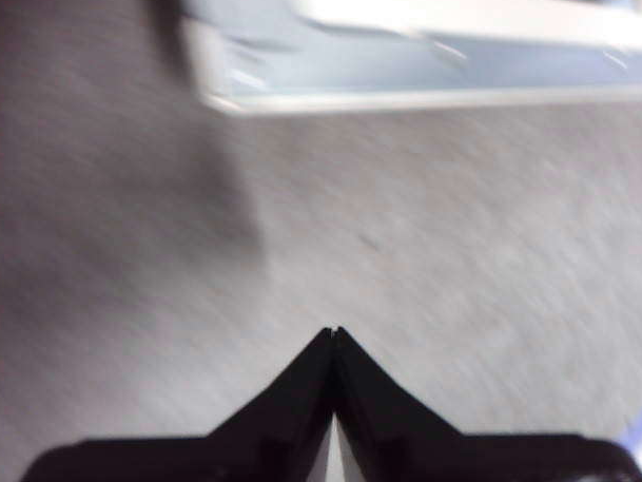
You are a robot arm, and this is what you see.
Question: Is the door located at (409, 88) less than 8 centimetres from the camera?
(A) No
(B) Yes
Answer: A

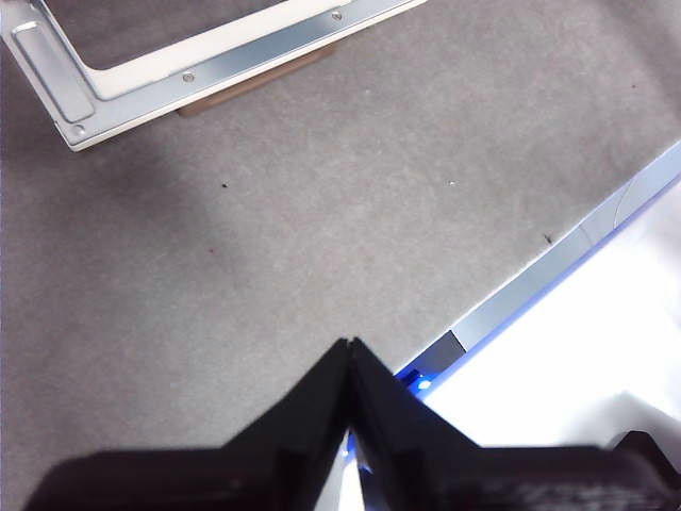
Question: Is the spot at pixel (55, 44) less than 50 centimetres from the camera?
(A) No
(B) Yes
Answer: B

